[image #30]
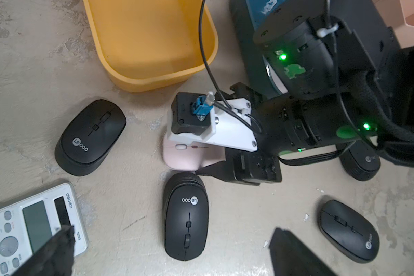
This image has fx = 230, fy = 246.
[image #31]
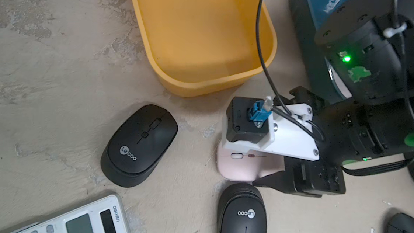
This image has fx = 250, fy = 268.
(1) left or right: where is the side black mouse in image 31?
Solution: left
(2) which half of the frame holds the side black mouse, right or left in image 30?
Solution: left
